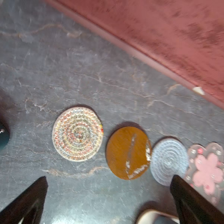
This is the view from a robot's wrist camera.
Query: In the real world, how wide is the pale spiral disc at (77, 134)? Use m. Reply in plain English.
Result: A gripper closing on the pale spiral disc at (77, 134) needs an opening of about 0.107 m.
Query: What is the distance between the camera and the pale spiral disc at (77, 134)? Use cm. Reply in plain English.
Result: The pale spiral disc at (77, 134) lies at roughly 26.8 cm from the camera.
